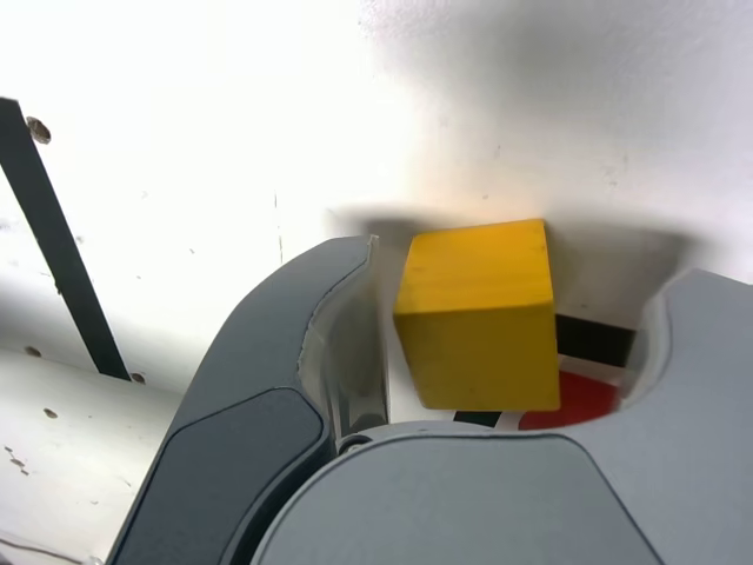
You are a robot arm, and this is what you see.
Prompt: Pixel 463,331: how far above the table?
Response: 4.1 centimeters

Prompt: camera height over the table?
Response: 12.8 centimeters

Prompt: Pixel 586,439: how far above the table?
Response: 9.0 centimeters

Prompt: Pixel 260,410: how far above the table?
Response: 8.9 centimeters

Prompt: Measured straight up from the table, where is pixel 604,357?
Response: 0.0 centimeters

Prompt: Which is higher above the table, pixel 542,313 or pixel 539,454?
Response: Pixel 539,454

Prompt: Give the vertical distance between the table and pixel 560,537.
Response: 10.3 centimeters

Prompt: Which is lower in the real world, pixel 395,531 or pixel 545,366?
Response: Pixel 545,366

